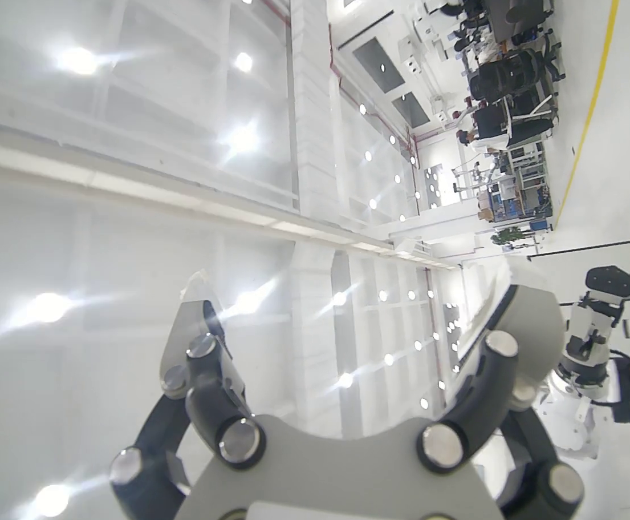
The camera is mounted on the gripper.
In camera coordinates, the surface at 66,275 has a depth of 108.0 in.
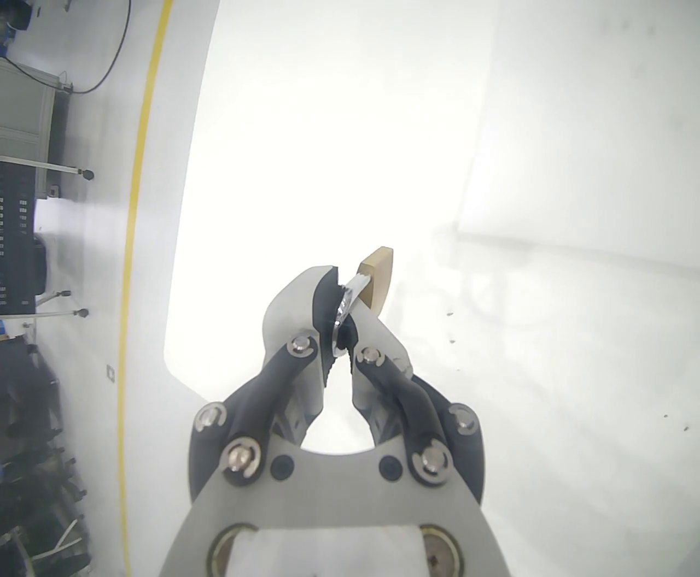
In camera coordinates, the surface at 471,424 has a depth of 2.8 in.
